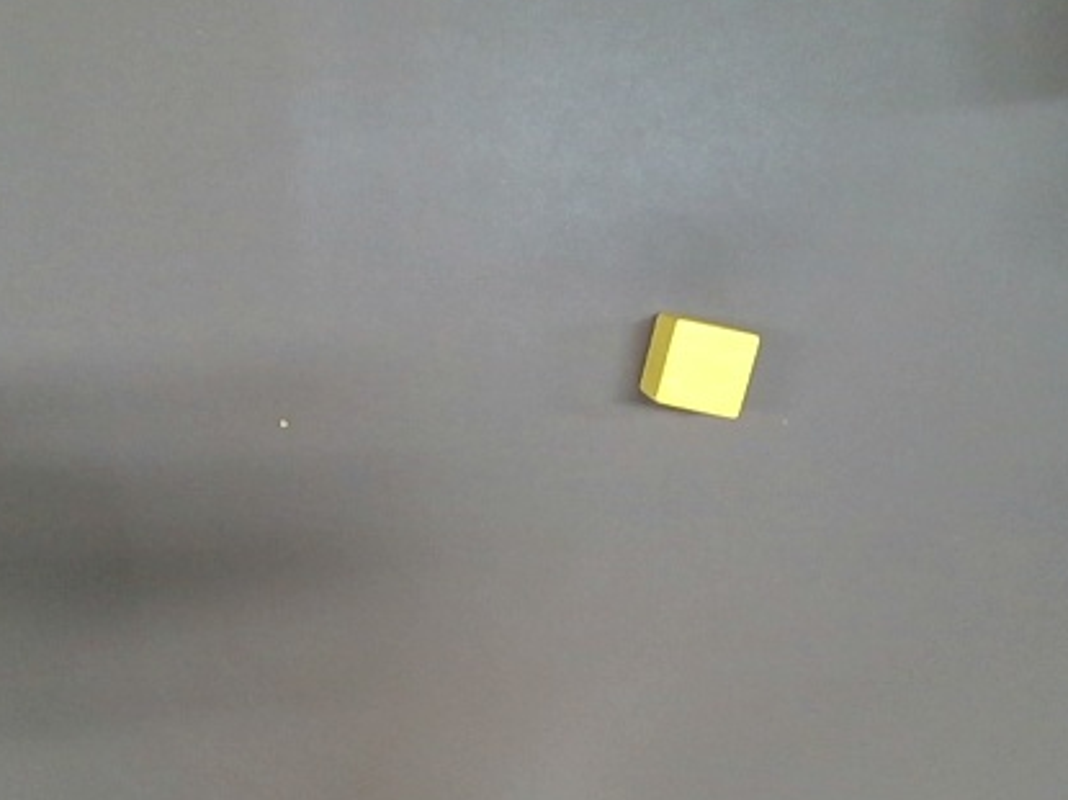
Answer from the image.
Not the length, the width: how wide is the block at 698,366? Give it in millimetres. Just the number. 63
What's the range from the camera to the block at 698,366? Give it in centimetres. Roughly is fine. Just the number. 57
